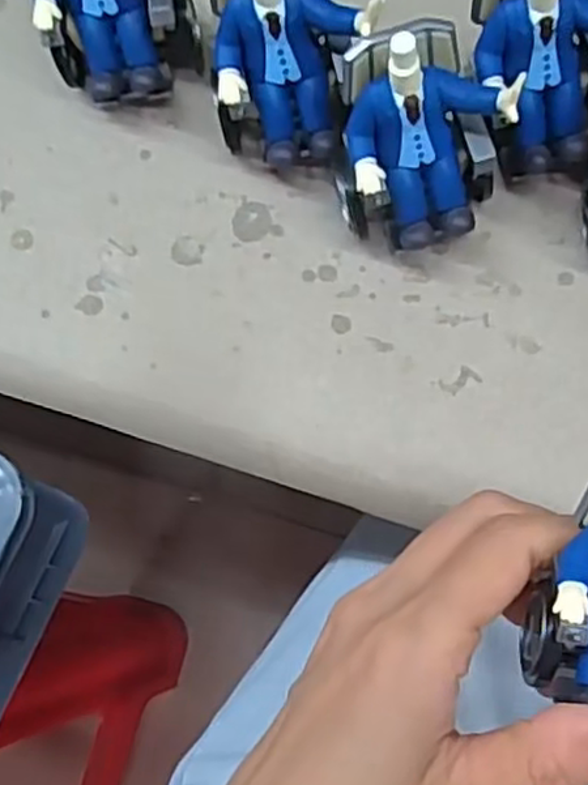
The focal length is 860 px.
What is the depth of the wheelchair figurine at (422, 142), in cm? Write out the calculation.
Edges: (467, 77), (398, 250)
Real size ≈ 5.7 cm
Size in pixels = sqrt((467 - 398)^2 + (250 - 77)^2) = 186 px
Depth = focal length * real size / size in pixels = 860 * 5.7 / 186 = 26.4 cm
